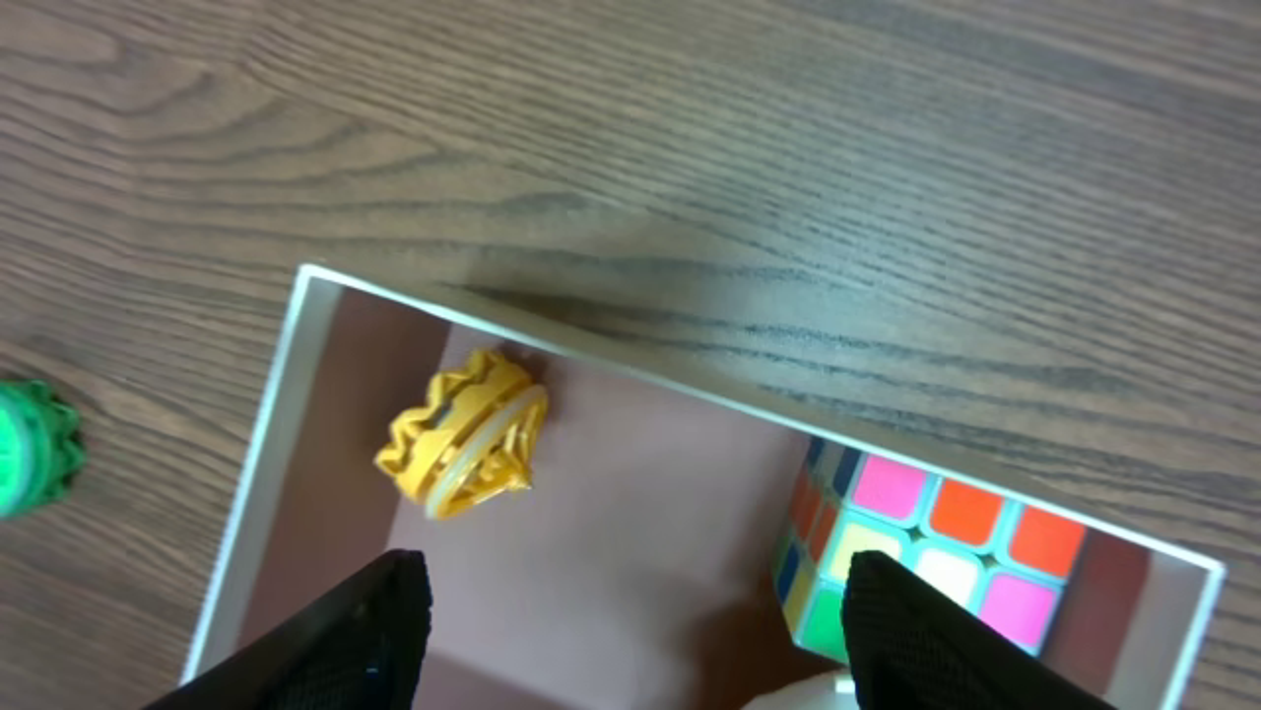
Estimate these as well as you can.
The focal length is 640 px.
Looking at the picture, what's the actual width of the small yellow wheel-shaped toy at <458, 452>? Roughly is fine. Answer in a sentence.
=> In reality, the small yellow wheel-shaped toy at <458, 452> is 47 mm wide.
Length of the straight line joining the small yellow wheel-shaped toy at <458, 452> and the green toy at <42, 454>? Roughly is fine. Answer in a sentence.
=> The actual distance between the small yellow wheel-shaped toy at <458, 452> and the green toy at <42, 454> is close to 170 mm.
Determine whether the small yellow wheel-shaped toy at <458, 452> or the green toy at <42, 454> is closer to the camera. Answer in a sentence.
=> Of the two, the small yellow wheel-shaped toy at <458, 452> and the green toy at <42, 454>, the one nearest the camera is the small yellow wheel-shaped toy.
